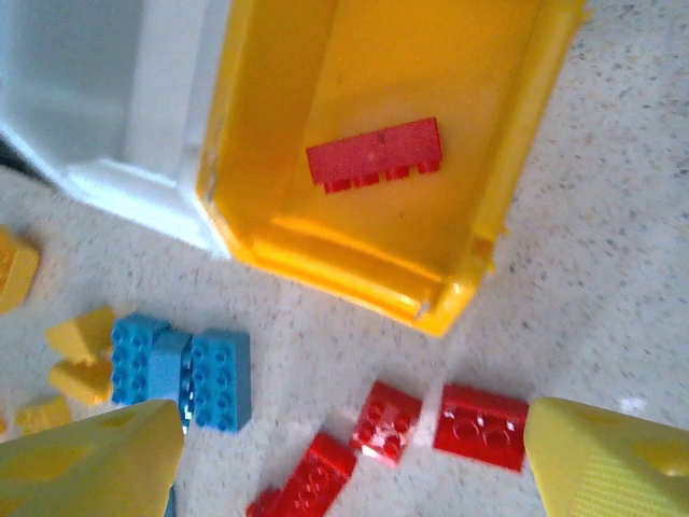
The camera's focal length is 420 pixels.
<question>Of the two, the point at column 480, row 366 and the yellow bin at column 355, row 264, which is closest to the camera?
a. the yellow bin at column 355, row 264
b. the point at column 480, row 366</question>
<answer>a</answer>
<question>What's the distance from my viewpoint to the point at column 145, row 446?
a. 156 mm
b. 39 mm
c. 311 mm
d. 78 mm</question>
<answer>d</answer>
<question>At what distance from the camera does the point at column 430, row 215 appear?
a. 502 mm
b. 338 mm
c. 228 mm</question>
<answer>c</answer>
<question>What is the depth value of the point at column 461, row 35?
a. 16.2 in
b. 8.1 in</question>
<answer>b</answer>
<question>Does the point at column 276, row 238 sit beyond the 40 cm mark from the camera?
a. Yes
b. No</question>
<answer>b</answer>
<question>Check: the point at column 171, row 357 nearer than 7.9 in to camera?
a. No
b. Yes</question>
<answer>a</answer>
